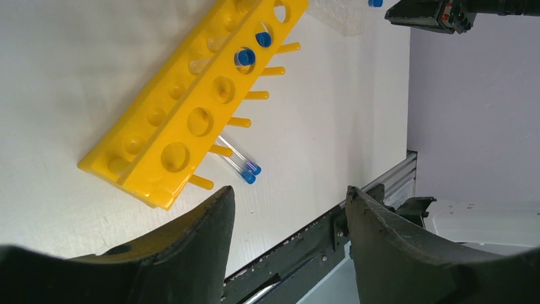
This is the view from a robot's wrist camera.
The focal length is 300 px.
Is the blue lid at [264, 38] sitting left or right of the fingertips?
Left

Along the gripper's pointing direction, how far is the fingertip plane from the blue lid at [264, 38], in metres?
0.159 meters

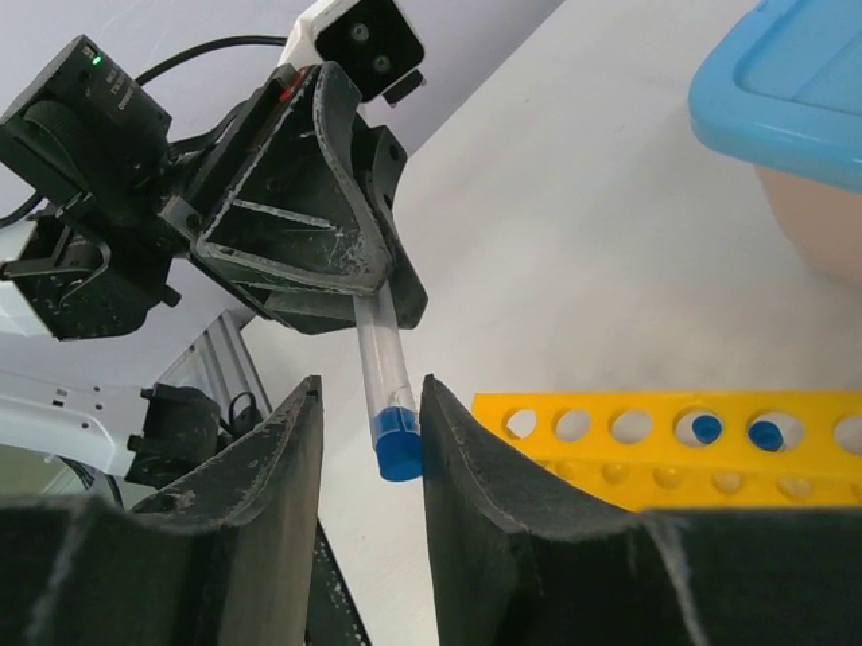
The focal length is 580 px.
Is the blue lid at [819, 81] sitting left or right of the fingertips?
Right

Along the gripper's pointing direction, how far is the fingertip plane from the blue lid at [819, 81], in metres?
0.175 meters

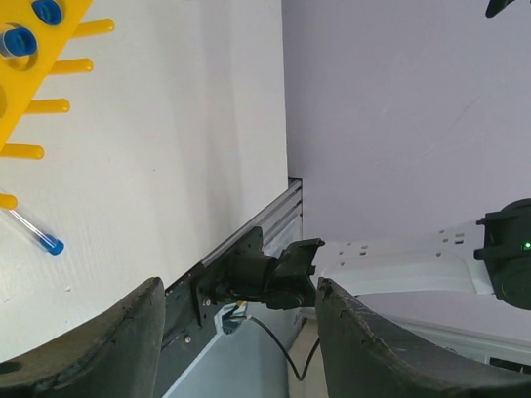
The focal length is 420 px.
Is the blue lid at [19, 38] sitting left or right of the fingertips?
Left

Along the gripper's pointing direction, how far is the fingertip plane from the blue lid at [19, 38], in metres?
0.126 meters

